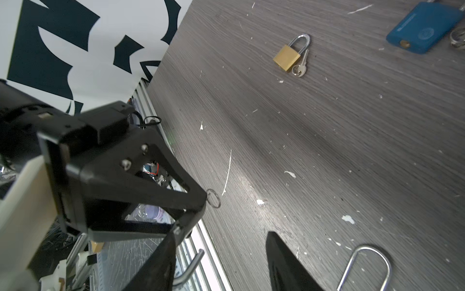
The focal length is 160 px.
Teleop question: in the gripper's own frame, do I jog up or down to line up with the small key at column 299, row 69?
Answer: Shift up.
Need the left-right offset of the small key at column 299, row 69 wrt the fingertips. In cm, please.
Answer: Just about 11.7 cm right.
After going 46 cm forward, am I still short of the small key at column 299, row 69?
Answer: Nope.
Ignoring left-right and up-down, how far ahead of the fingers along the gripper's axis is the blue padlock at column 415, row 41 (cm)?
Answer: 12.4 cm along the approach axis.
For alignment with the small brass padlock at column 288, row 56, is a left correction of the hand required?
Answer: Nope.
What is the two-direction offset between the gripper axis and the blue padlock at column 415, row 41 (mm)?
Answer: Move 194 mm right and 102 mm up.
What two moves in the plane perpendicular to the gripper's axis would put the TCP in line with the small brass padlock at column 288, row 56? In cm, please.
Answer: Go 10.3 cm right and 9.2 cm up.
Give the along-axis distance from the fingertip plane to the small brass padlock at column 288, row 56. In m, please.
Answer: About 0.215 m.
